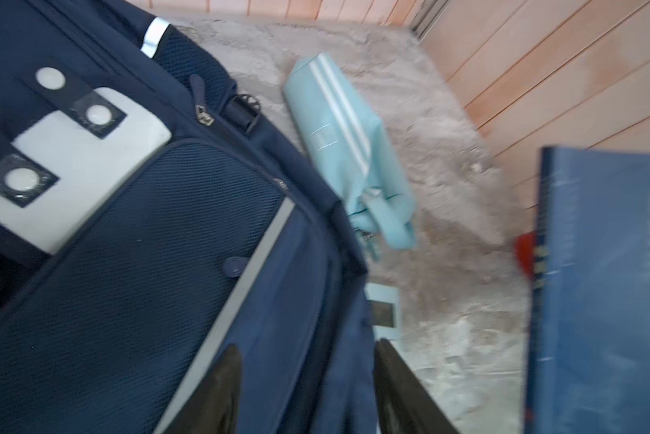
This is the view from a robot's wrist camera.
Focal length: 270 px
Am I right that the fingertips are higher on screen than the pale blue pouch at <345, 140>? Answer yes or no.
no

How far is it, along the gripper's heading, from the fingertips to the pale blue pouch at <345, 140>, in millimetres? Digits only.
258

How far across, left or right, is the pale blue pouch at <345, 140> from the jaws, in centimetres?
right 5.0

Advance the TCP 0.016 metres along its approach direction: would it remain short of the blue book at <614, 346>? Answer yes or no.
yes

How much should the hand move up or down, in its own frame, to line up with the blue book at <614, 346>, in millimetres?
down 48

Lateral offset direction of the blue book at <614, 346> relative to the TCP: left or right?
right

